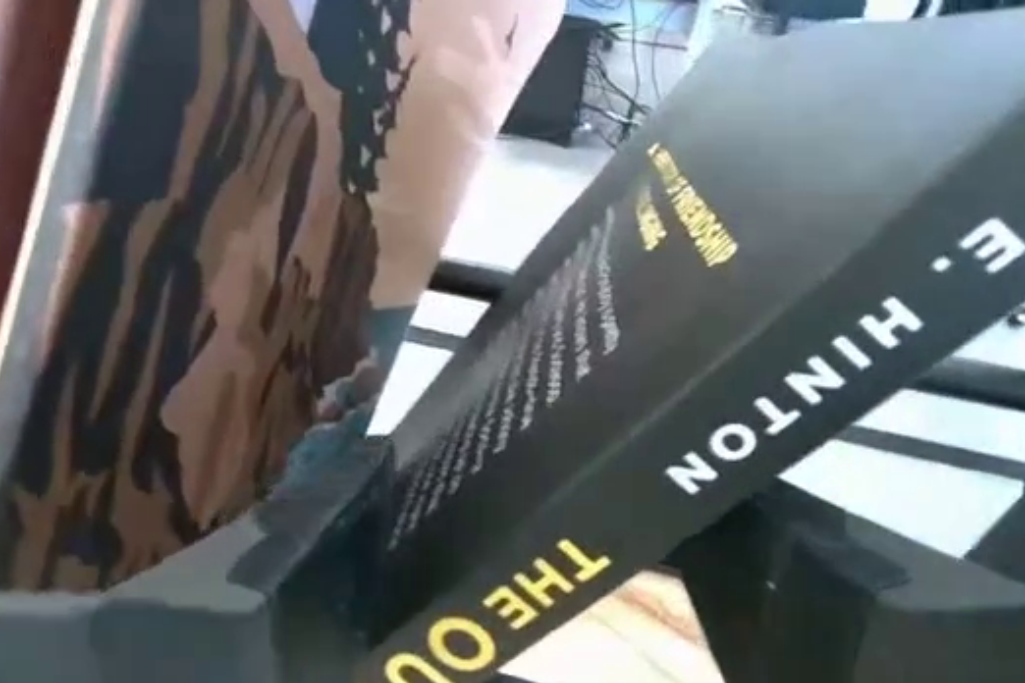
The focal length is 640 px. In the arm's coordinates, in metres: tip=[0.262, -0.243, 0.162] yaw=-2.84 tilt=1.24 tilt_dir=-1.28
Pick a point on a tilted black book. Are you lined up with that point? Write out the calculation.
Tilted black book: pixel (674, 415)
Where the gripper would land if lowered vertically: (536, 463)
Offset right in the picture ≈ 0.010 m
Offset up in the picture ≈ -0.024 m (measured parallel to the ground, though from here the point appears above the landing spot)
Picture right, in the arm's axes = (cos(yaw), sin(yaw)) = (cos(-2.84), sin(-2.84)) = (-0.955, -0.297)
Picture up, in the arm's axes = (-sin(yaw), cos(yaw)) = (0.297, -0.955)
Move = offset right × picture right + offset up × picture up = 0.010 × (-0.955, -0.297) + (-0.024) × (0.297, -0.955) = (-0.017, 0.020) m
New position = tip + move = (0.262, -0.243) + (-0.017, 0.020) = (0.245, -0.223) m
Distance to move = √((-0.017)² + 0.020²) = 0.026 m
Lined up (within 0.02 m)? 0.026 ≥ 0.02, so no
